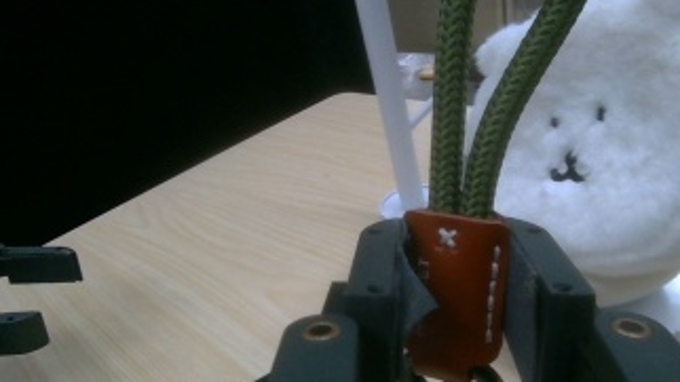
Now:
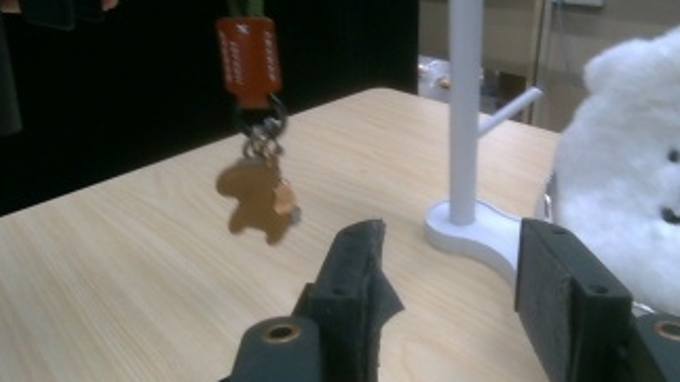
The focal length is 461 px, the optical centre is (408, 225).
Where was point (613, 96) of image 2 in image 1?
[499, 76]
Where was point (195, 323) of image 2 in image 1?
[181, 333]
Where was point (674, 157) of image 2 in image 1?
[554, 123]
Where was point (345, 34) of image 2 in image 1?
[312, 44]
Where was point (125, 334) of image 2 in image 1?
[121, 351]
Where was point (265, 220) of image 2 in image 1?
moved
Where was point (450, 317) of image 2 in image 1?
hidden
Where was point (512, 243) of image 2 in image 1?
hidden
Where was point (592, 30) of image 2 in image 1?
hidden
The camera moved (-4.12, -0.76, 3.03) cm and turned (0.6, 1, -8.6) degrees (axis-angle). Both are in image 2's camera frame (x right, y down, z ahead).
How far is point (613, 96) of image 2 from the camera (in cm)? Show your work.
In image 1: (499, 76)
Lens distortion: small
Without the rotation = (499, 76) rotated by (-0.6, -1, 8.6) degrees = (511, 96)
Disparity in x = 511 - 613 = -102 px
Pixels from centre = 511 - 408 = 103 px
Depth = (focal length * move right - pixels from centre * move ahead) / disparity = (461 * (-4.12) - 103 * 3.03) / (-102) = (-1899.32 - 312.09) / (-102) = -2211.41 / (-102) = 21.7 cm
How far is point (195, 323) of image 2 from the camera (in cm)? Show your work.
In image 1: (181, 333)
Lens distortion: small
Without the rotation = (181, 333) rotated by (-0.6, -1, 8.6) degrees = (156, 303)
Disparity in x = 156 - 195 = -39 px
Pixels from centre = 156 - 408 = -252 px
Depth = (focal length * move right - pixels from centre * move ahead) / disparity = (461 * (-4.12) - (-252) * 3.03) / (-39) = (-1899.32 - (-763.56)) / (-39) = -1135.76 / (-39) = 29.1 cm
